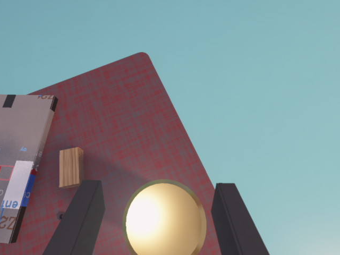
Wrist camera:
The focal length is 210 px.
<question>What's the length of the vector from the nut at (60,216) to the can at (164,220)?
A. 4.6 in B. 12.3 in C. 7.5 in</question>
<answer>C</answer>
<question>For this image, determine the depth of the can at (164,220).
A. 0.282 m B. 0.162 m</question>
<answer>B</answer>
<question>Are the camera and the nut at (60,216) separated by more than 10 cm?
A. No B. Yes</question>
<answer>B</answer>
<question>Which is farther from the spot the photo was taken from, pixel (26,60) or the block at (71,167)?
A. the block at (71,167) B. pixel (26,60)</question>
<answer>B</answer>
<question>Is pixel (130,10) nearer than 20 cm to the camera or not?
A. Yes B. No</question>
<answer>B</answer>
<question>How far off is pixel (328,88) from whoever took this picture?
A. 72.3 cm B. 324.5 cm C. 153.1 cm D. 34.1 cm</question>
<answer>D</answer>
